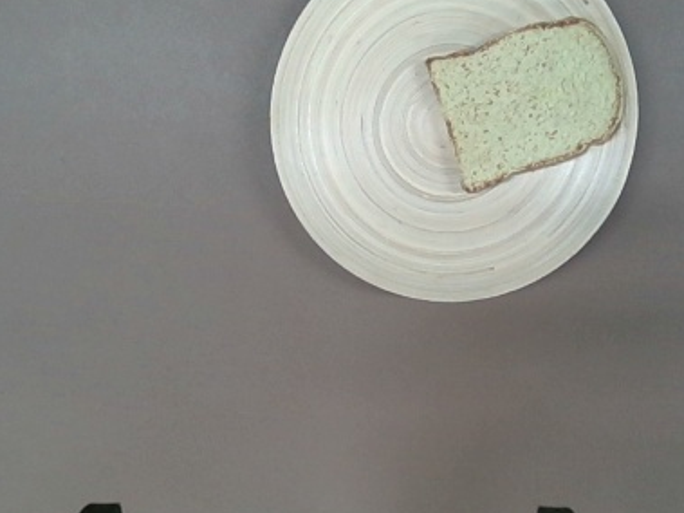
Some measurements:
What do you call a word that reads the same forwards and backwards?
A palindrome

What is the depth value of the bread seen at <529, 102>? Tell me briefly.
Depth: 567 millimeters.

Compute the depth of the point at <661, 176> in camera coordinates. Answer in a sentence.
The camera is 609 millimeters from the point at <661, 176>.

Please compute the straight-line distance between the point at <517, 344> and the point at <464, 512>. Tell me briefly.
Best guess: 183 millimeters.

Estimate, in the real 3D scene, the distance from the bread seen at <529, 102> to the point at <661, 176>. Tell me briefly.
Approximately 148 millimeters.

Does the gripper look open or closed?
The gripper looks open, with its two dark tips far apart at the bottom edge.

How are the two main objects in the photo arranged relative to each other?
The slice of bread is on the round plate.

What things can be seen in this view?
A bread slice, a round plate, a grey surface and two dark gripper tips

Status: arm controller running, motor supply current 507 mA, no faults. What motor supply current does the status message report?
507 mA

